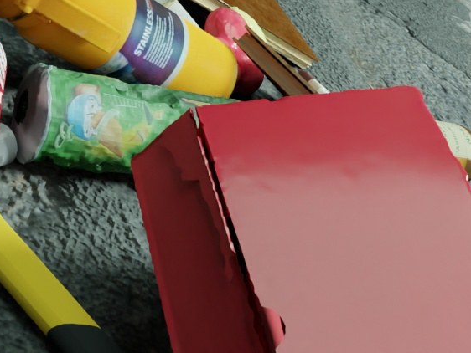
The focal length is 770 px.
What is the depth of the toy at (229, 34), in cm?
76.0
